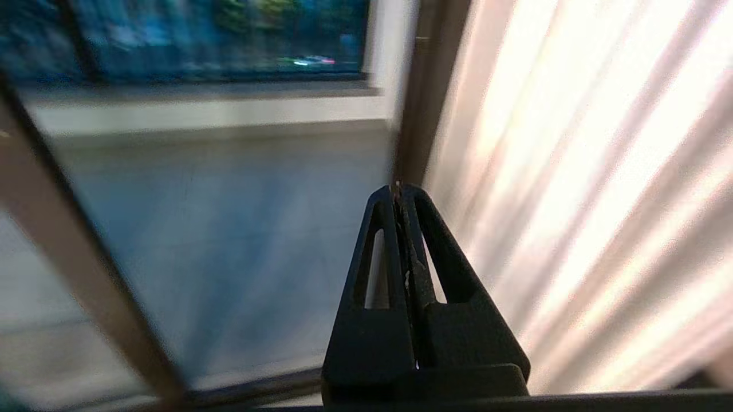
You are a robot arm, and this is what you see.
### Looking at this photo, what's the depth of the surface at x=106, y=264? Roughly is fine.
0.7 m

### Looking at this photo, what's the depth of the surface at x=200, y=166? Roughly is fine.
1.9 m

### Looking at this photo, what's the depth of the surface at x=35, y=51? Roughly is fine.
1.7 m

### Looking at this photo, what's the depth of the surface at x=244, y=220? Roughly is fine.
1.7 m

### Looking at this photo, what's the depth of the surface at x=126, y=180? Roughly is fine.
1.8 m

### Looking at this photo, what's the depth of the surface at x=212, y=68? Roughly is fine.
2.0 m

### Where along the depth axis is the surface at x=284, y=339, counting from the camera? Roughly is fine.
1.3 m

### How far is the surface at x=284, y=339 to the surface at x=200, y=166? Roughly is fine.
1.1 m

